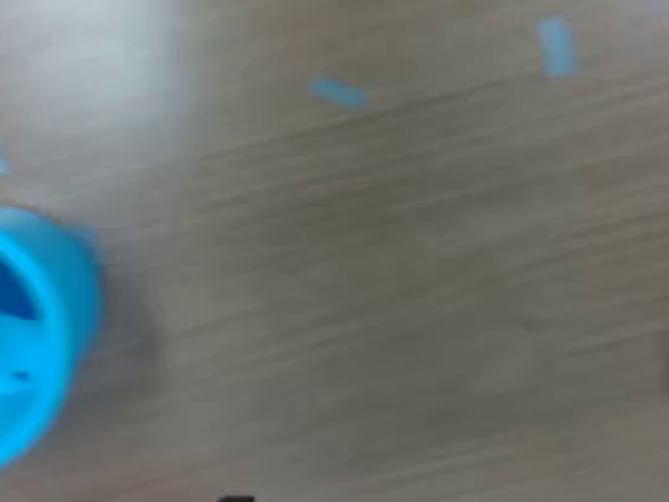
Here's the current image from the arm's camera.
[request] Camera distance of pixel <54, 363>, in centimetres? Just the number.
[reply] 25
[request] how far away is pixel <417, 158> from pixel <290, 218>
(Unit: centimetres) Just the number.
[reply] 6
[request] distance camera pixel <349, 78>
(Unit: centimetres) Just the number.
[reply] 32
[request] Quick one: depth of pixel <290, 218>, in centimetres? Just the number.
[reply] 33
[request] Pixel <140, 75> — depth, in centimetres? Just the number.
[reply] 31
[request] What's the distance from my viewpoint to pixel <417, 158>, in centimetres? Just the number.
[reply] 32
